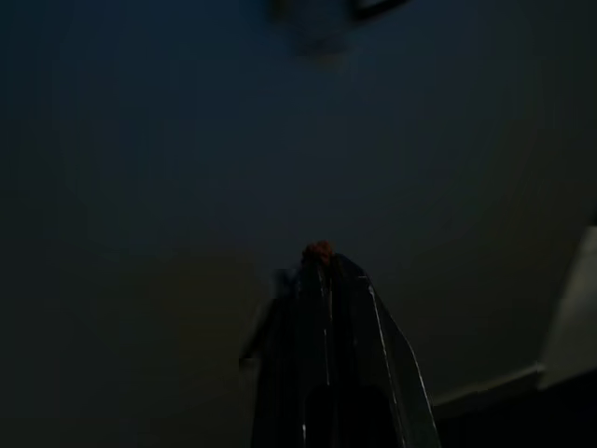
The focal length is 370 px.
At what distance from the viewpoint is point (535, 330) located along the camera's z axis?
779mm

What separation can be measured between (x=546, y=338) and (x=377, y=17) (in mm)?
785

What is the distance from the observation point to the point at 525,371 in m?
0.86

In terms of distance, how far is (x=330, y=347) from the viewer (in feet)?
0.25

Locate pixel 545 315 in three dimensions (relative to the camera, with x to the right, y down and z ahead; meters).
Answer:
(0.491, 0.179, 0.761)

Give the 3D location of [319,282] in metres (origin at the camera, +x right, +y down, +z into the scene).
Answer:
(0.005, 0.013, 0.090)

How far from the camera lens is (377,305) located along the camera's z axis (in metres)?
0.08

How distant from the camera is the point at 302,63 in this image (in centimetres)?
31.6

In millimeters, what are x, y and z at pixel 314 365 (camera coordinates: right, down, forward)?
(3, 26, 71)

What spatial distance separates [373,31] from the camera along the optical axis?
313mm

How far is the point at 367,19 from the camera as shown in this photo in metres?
0.30

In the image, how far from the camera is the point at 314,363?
0.07 metres

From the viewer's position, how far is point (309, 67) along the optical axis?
1.048 feet

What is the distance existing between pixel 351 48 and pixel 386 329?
0.29m

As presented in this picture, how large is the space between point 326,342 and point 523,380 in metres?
1.00
